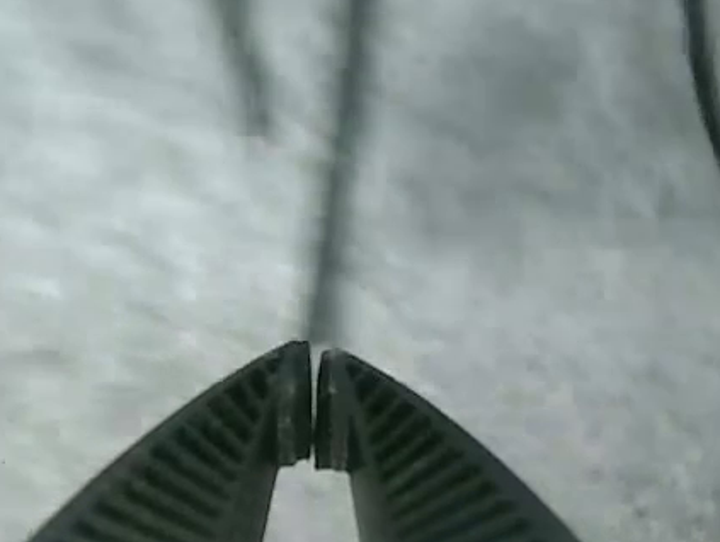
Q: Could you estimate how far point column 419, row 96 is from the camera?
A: 143 mm.
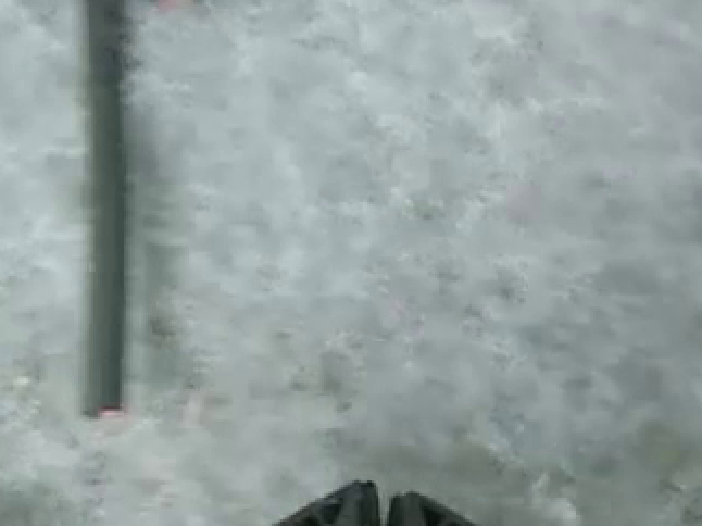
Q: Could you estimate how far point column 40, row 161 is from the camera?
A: 142 mm.
